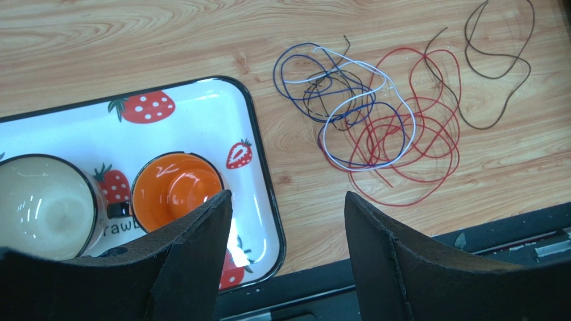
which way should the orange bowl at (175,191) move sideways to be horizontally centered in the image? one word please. right
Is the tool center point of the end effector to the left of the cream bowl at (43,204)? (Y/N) N
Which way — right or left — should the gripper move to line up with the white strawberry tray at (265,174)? left
